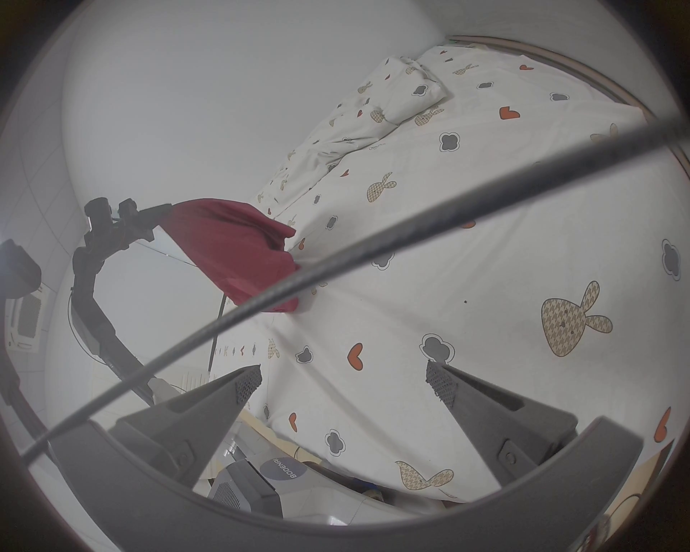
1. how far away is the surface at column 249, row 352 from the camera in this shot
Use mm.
627 millimeters
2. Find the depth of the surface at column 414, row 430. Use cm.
18.4 centimeters
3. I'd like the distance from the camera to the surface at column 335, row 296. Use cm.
37.9 centimeters
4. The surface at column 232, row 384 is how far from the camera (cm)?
6.4 centimeters
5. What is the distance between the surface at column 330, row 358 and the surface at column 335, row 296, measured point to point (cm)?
12.3 centimeters
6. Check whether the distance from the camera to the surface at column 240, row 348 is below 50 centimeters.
no
